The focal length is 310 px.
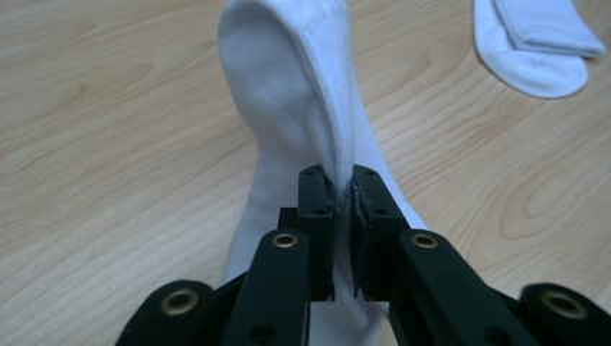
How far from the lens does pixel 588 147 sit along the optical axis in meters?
0.20

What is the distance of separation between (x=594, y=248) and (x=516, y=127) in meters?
0.08

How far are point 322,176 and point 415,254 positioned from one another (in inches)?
1.57

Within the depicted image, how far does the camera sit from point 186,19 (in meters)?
0.25

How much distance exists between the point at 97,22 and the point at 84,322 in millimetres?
218

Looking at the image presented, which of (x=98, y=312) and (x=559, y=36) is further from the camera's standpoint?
(x=559, y=36)

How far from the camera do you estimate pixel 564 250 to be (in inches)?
6.50

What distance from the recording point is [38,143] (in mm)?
178

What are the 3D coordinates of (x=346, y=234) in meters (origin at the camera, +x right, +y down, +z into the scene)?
(0.012, 0.018, 0.095)

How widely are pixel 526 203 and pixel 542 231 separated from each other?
0.02m

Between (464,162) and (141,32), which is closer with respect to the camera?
(464,162)

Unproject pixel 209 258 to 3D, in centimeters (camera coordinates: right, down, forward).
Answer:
(-4.7, 4.1, 15.1)

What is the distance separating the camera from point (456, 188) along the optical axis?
181 millimetres

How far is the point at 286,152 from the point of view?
0.12m

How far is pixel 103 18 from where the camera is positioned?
241 millimetres

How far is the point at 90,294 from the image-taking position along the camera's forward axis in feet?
0.46

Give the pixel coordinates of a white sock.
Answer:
[288, 108]

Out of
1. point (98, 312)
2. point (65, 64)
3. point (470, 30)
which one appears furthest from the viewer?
point (470, 30)
